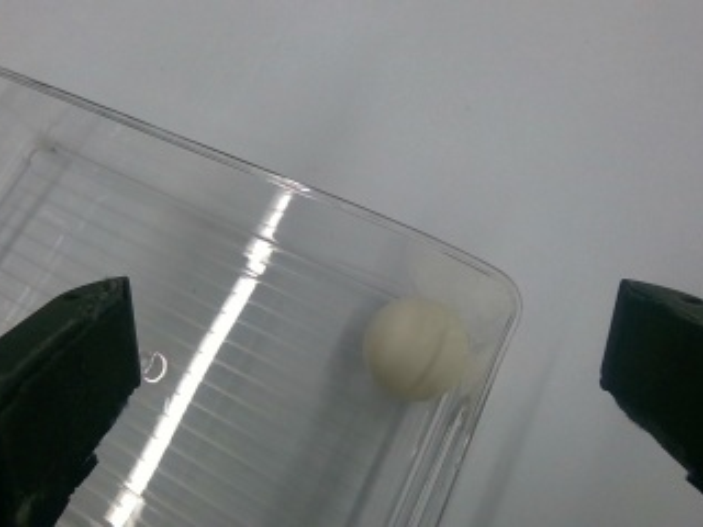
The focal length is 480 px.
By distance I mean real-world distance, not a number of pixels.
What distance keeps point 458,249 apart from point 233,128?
0.134 metres

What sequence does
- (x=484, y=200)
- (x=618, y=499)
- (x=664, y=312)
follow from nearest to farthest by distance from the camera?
(x=664, y=312)
(x=618, y=499)
(x=484, y=200)

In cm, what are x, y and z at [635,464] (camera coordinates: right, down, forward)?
(11.6, 8.2, 19.9)

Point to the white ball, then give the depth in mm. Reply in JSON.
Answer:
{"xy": [416, 348], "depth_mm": 173}

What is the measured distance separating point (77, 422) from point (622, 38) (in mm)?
295

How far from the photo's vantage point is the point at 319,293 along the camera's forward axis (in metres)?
0.225

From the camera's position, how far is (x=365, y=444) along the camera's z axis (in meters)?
0.206

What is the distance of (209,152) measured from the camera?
0.251 metres

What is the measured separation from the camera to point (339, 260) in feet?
0.755

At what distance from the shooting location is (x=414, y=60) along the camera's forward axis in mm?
259

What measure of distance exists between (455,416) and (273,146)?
0.160 m

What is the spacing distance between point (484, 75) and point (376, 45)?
0.199 ft

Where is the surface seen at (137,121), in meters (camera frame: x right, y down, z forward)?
(-0.117, -0.078, 0.255)

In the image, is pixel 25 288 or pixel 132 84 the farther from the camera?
pixel 132 84

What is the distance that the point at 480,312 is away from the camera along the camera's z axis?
0.718 ft

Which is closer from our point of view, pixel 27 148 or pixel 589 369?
pixel 589 369

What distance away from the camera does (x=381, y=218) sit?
234mm

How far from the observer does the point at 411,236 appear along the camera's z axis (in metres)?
0.231
